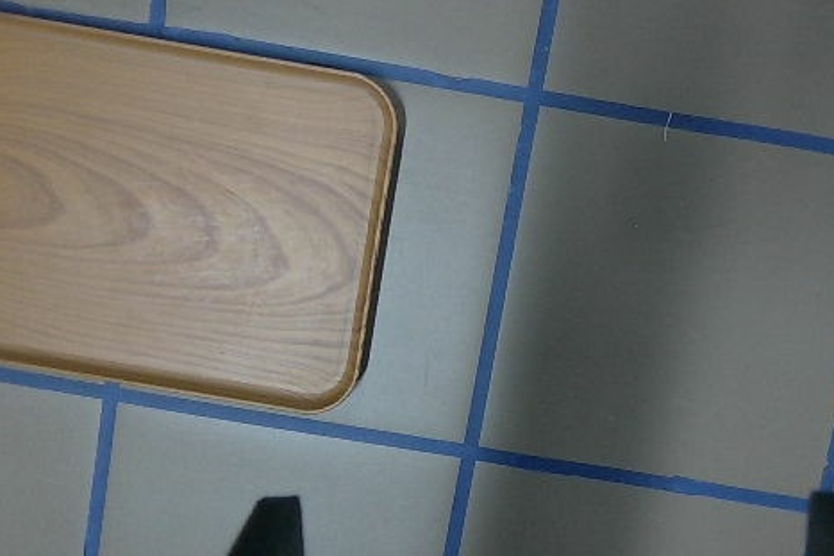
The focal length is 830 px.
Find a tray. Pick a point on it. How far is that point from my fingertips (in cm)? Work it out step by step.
Where the fingertips would meet: pixel (549, 512), depth ≈ 16.0 cm
Tray: pixel (141, 211), depth ≈ 53.3 cm
Forward = object depth - fingertip depth = 53.3 - 16.0 = 37.3 cm
Right of the fingertips ≈ -23.5 cm
Down from the fingertips ≈ -5.8 cm
Straight-line distance = sqrt(forward^2 + right^2 + down^2) = sqrt(37.3^2 + (-23.5)^2 + (-5.8)^2) = 44.5 cm
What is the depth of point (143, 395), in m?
0.549
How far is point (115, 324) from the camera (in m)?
0.541
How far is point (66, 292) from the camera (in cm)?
53.9
